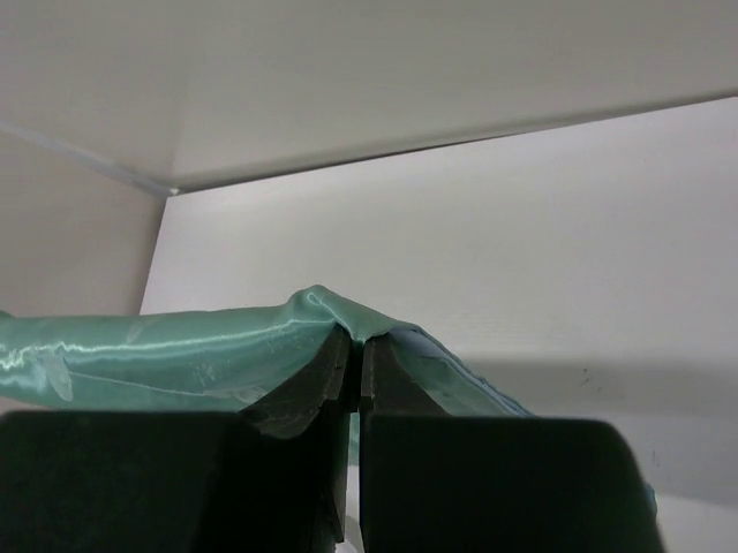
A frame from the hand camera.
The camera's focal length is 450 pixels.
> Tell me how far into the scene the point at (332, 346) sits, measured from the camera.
11.7 cm
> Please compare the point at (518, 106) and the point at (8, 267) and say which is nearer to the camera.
The point at (518, 106)
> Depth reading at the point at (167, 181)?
91.6 cm
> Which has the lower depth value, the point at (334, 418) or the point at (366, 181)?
The point at (334, 418)
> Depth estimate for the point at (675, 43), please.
40.4 cm
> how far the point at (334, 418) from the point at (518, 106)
52.5 cm
